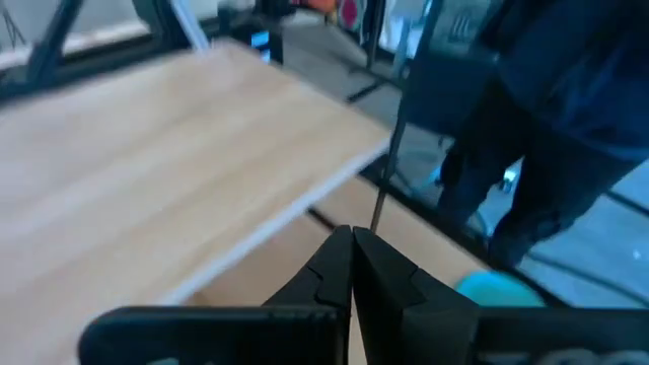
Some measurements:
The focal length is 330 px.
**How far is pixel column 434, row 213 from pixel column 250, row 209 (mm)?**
258 mm

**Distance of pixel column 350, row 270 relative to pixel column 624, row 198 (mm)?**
1962 mm

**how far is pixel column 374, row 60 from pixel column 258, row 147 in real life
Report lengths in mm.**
2367 mm

